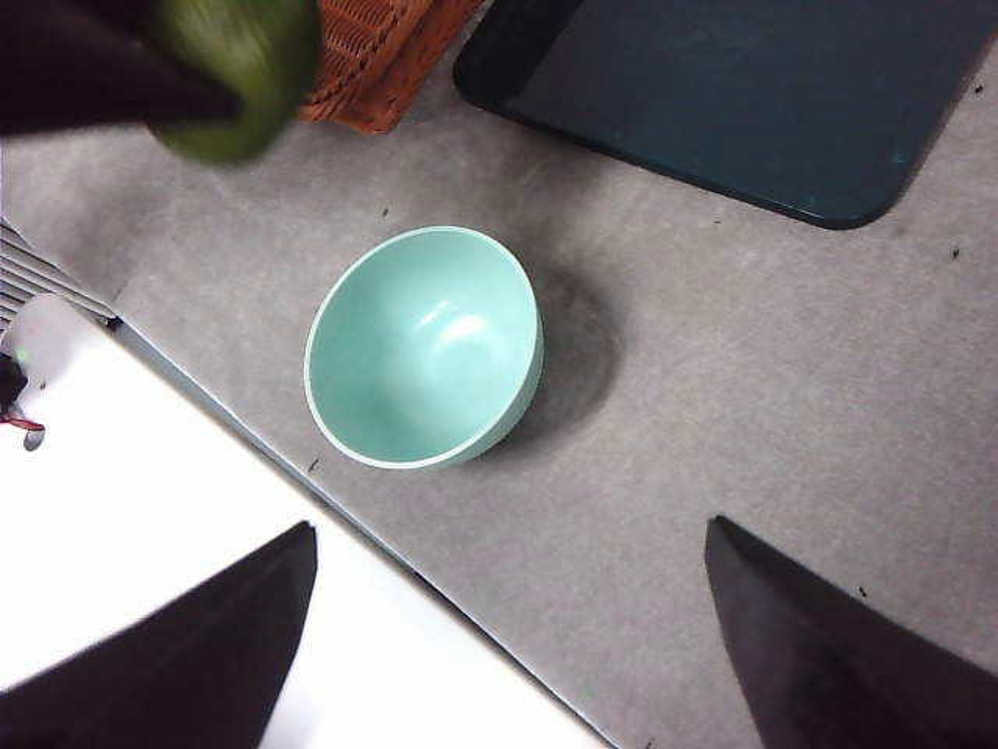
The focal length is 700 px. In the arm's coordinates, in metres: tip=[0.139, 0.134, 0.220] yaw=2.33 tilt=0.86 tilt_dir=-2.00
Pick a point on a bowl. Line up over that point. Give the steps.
Bowl: pixel (424, 348)
Going straight down, the gripper lands at: (700, 622)
Offset right in the image ≈ -0.130 m
Offset up in the image ≈ 0.140 m
Image right, in the arm's axes = (cos(yaw), sin(yaw)) = (cos(2.33), sin(2.33)) = (-0.688, 0.725)
Image up, in the arm's axes = (-sin(yaw), cos(yaw)) = (-0.725, -0.688)
Move = offset right × image right + offset up × image up = -0.130 × (-0.688, 0.725) + 0.140 × (-0.725, -0.688) = (-0.012, -0.191) m
New position = tip + move = (0.139, 0.134) + (-0.012, -0.191) = (0.127, -0.057) m
Length of the move = √((-0.012)² + (-0.191)²) = 0.191 m
Lined up before moving (within 0.02 m)? 0.191 ≥ 0.02, so no
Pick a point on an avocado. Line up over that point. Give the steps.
Avocado: pixel (236, 70)
Going straight down, the gripper lands at: (700, 622)
Offset right in the image ≈ -0.069 m
Offset up in the image ≈ 0.118 m
Image right, in the arm's axes = (cos(yaw), sin(yaw)) = (cos(2.33), sin(2.33)) = (-0.688, 0.725)
Image up, in the arm's axes = (-sin(yaw), cos(yaw)) = (-0.725, -0.688)
Move = offset right × image right + offset up × image up = -0.069 × (-0.688, 0.725) + 0.118 × (-0.725, -0.688) = (-0.038, -0.131) m
New position = tip + move = (0.139, 0.134) + (-0.038, -0.131) = (0.101, 0.003) m
Length of the move = √((-0.038)² + (-0.131)²) = 0.136 m
Lined up before moving (within 0.02 m)? 0.136 ≥ 0.02, so no
